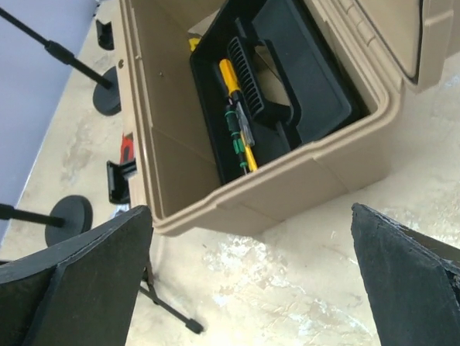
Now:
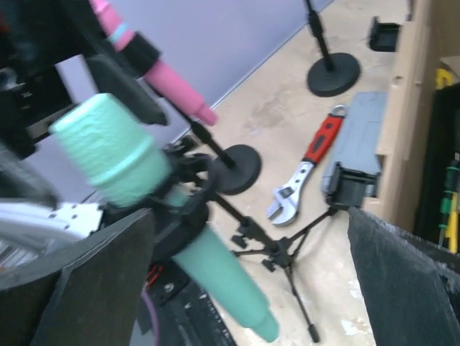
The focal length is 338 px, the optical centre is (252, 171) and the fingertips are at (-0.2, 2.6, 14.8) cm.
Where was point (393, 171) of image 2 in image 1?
[141, 142]
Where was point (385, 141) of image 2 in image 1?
[127, 120]
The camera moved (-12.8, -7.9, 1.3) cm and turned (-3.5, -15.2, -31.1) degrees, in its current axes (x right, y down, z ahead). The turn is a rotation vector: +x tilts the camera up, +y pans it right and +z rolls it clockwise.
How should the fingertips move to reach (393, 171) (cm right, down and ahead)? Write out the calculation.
Same point in image 1: (141, 142)
Lens distortion: small
Corrected for the turn = (141, 142) rotated by (3.5, 15.2, 31.1) degrees = (265, 95)
Shift in x = 265 - 393 = -128 px
Pixels from centre = 265 - 252 = 13 px
Depth = (focal length * move right - pixels from centre * move ahead) / shift = (338 * (-12.8) - 13 * 1.3) / (-128) = (-4326.4 - 16.9) / (-128) = -4343.3 / (-128) = 33.9 cm
Right of the camera ~ 14.3 cm
Down from the camera ~ -0.1 cm
Offset = (right, down, depth) - fingertips = (14.3, -0.1, 33.9) - (-0.2, 2.6, 14.8) = (14.5, -2.7, 19.1) cm
Is that point where the fingertips would close? no
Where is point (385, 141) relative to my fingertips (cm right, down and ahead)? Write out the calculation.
Same point in image 1: (127, 120)
Lens distortion: small
Corrected for the turn = (127, 120) rotated by (3.5, 15.2, 31.1) degrees = (264, 70)
Shift in x = 264 - 385 = -121 px
Pixels from centre = 264 - 252 = 12 px
Depth = (focal length * move right - pixels from centre * move ahead) / shift = (338 * (-12.8) - 12 * 1.3) / (-121) = (-4326.4 - 15.6) / (-121) = -4342 / (-121) = 35.9 cm
Right of the camera = (x - centre x) * depth / focal length = (385 - 252) * 35.9 / 338 = 14.1 cm
Down from the camera = (y - centre y) * depth / focal length = (141 - 171) * 35.9 / 338 = -3.2 cm
Offset = (right, down, depth) - fingertips = (14.1, -3.2, 35.9) - (-0.2, 2.6, 14.8) = (14.3, -5.8, 21.1) cm
Is that point where the fingertips would close? no
